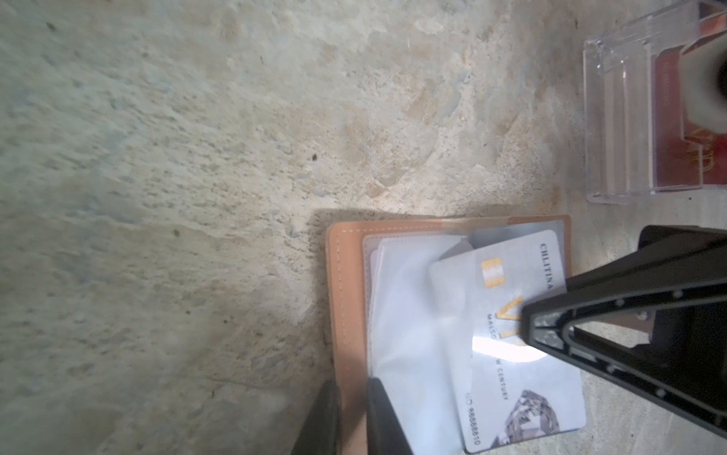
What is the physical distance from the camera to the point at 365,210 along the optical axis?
0.103 meters

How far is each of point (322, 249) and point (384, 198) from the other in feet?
0.105

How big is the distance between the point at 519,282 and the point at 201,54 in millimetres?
145

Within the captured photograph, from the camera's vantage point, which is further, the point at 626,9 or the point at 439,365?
the point at 626,9

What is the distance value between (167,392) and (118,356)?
1.5cm

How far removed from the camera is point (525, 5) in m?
0.161

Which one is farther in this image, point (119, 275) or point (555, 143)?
point (555, 143)

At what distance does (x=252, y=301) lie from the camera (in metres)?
0.081

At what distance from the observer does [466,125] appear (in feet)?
0.437

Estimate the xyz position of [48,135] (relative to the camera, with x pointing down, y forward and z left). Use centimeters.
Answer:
(-2.1, 6.1, 7.5)

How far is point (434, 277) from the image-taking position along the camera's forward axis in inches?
4.45

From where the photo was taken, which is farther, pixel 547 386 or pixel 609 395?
pixel 609 395

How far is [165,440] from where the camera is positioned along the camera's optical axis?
68mm

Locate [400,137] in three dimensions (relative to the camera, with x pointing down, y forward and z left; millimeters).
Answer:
(-34, 113, -15)

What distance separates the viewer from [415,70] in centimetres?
11.8

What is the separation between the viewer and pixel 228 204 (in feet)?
0.260

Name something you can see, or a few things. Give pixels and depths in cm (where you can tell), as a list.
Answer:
- dark red credit card (676, 130)
- whitish-blue credit card (523, 392): 12.6 cm
- clear plastic box (619, 122)

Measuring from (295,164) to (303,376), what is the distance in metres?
0.067
